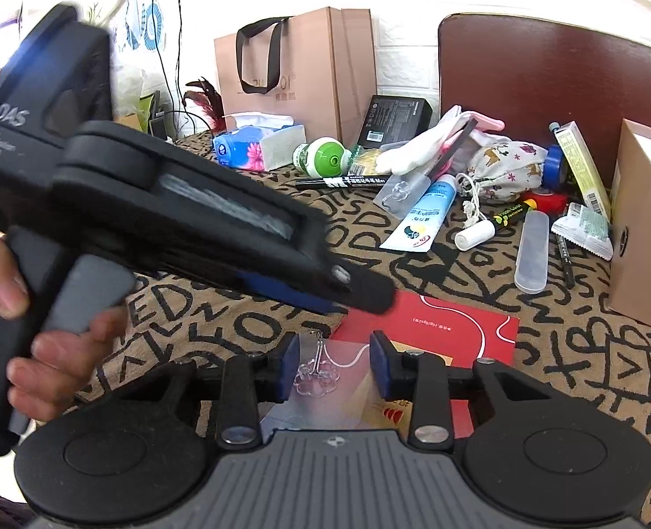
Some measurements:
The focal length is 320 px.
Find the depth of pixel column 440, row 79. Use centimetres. 44.2 cm
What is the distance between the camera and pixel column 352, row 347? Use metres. 0.174 m
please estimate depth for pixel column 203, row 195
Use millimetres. 84 mm
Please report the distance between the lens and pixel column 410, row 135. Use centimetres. 47.0 cm
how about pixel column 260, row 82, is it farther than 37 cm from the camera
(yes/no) yes
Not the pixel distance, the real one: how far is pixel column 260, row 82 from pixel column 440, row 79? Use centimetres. 32.0 cm
